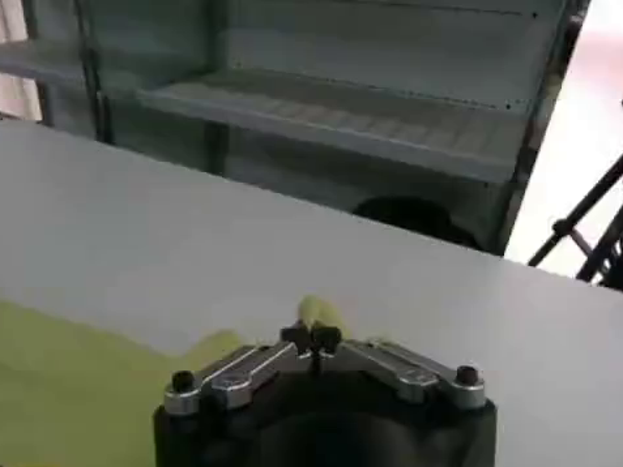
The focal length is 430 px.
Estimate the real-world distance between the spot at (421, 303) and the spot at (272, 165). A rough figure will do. 1.10 m.
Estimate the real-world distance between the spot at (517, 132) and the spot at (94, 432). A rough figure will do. 0.94 m.
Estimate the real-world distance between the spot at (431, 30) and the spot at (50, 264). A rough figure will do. 1.01 m.
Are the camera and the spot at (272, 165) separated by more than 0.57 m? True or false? True.
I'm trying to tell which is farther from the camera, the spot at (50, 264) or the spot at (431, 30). The spot at (431, 30).
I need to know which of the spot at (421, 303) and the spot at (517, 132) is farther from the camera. The spot at (517, 132).
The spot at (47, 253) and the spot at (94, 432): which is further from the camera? The spot at (47, 253).
